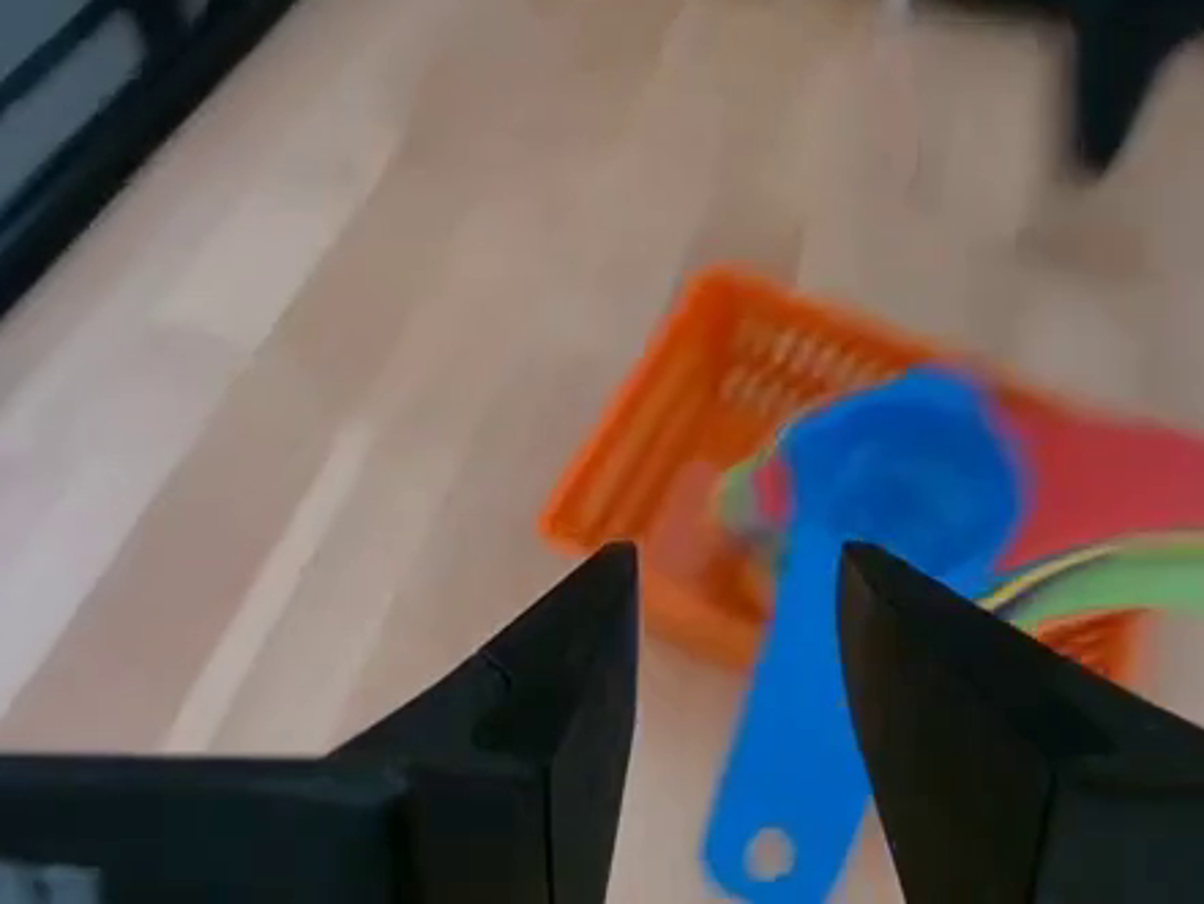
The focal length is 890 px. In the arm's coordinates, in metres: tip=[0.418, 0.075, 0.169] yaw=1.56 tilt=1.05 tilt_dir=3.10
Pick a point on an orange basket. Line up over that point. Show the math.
Orange basket: at (757, 353)
Going straight down, the gripper lands at: (652, 887)
Error right in the picture ≈ 0.031 m
Error up in the picture ≈ 0.154 m
Picture right, in the arm's axes = (cos(yaw), sin(yaw)) = (cos(1.56), sin(1.56)) = (0.011, 1.000)
Picture up, in the arm's axes = (-sin(yaw), cos(yaw)) = (-1.000, 0.011)
Move = error right × picture right + error up × picture up = 0.031 × (0.011, 1.000) + 0.154 × (-1.000, 0.011) = (-0.154, 0.033) m
Target = tip + move = (0.418, 0.075) + (-0.154, 0.033) = (0.264, 0.108) m
Distance to move = √((-0.154)² + 0.033²) = 0.157 m
Lined up before the move (within 0.02 m)? 0.157 ≥ 0.02, so no
